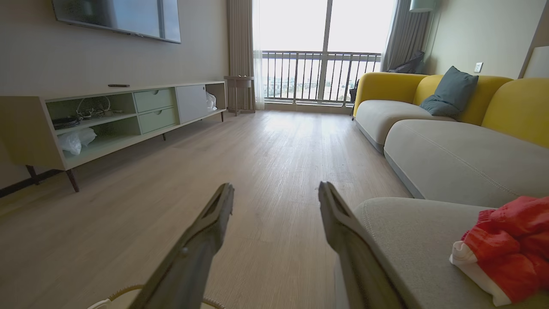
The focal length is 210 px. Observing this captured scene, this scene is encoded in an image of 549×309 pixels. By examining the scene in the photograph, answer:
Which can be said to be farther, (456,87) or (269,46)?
(269,46)

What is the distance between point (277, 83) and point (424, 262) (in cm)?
368.7

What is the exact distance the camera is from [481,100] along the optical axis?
130.4 centimetres

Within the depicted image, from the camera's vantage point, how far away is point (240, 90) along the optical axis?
336.4 centimetres

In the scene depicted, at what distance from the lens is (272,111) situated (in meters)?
3.494

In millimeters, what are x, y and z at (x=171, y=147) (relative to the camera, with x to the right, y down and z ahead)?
(-884, -59, 1832)

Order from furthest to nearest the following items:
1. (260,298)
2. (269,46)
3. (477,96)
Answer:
(269,46)
(477,96)
(260,298)

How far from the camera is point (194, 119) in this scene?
2.075m

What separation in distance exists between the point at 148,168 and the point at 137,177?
0.118 m

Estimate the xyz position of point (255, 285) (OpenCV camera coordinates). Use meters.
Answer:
(-0.057, 0.408, 0.662)

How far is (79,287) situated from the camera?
2.113 ft

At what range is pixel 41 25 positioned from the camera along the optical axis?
1.121 meters

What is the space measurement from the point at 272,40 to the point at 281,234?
343.3 cm

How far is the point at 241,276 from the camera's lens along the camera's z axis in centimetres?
68.8

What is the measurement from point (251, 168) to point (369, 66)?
2.895m

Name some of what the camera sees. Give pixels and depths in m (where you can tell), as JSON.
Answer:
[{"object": "long low pale-green media cabinet", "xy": [156, 109], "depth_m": 1.614}, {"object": "dark teal cushion", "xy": [448, 92], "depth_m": 1.505}, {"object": "wall-mounted flat dark television", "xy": [116, 17], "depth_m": 1.505}, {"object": "yellow-backed sofa", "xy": [514, 107]}]

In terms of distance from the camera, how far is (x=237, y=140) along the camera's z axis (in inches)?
80.58

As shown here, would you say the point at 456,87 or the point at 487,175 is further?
the point at 456,87
